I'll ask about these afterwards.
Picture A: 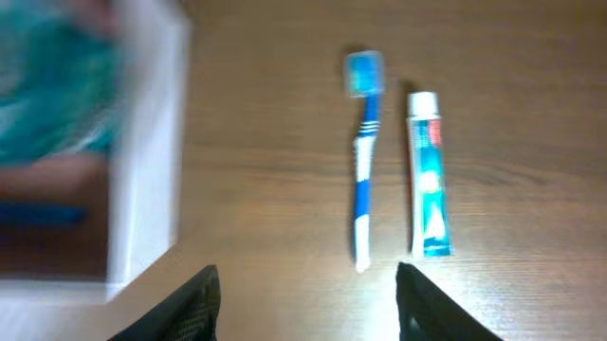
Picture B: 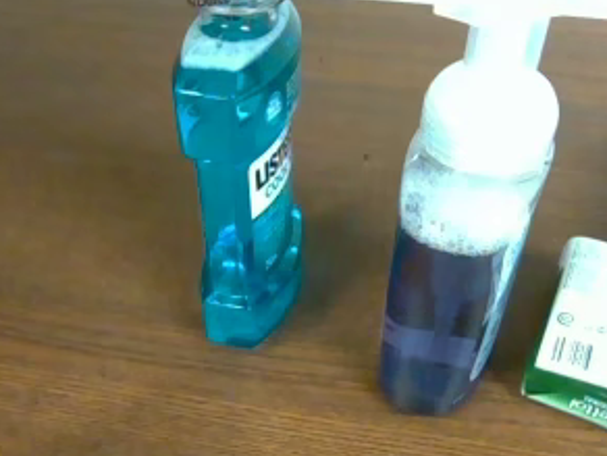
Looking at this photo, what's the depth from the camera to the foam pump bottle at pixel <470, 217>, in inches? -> approximately 8.1 inches
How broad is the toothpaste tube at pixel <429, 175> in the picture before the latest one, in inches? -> approximately 1.1 inches
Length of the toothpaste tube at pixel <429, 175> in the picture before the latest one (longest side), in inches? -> approximately 5.6 inches
